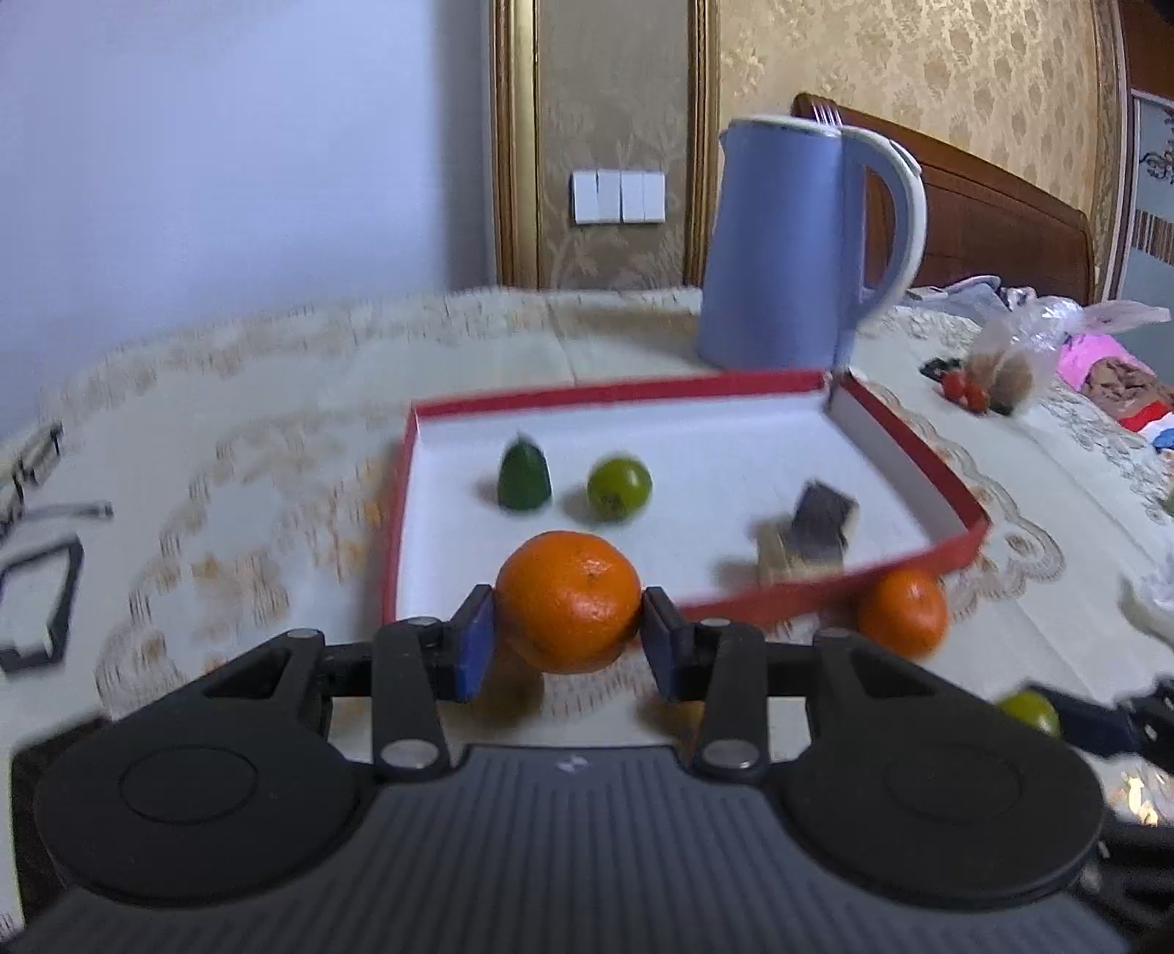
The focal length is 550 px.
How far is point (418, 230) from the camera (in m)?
0.878
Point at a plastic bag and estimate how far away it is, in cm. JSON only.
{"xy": [1012, 359], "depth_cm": 37.9}
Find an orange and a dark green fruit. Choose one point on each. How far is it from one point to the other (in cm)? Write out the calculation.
Orange: pixel (569, 591), depth ≈ 13.2 cm
Dark green fruit: pixel (523, 478), depth ≈ 29.2 cm
Offset in the image plane ≈ 3.4 cm
Depth offset = 29.2 - 13.2 = 16.0 cm
Distance = sqrt(offset in the image plane^2 + depth offset^2) = sqrt(3.4^2 + 16.0^2) = 16.4 cm
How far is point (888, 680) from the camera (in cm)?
7.8
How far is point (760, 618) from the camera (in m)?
0.225
